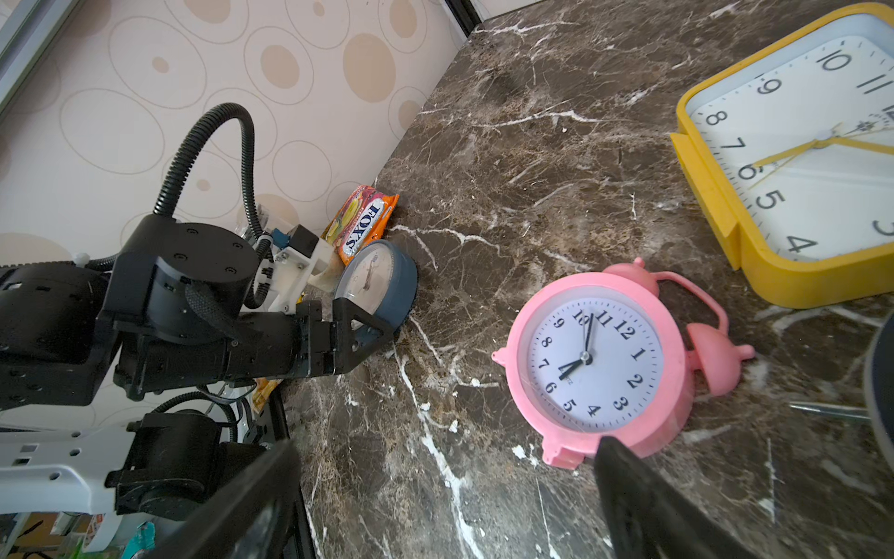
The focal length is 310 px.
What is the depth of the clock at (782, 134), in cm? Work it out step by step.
True span ≈ 15.6 cm
Opposite edges: (782, 38), (782, 305)
Span in the image = 305 - 38 = 267 px
Distance = focal length × true span / span in the image = 310 × 15.6 / 267 = 18.1 cm
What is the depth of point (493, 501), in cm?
22.7
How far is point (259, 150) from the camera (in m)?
0.54
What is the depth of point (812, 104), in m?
0.18
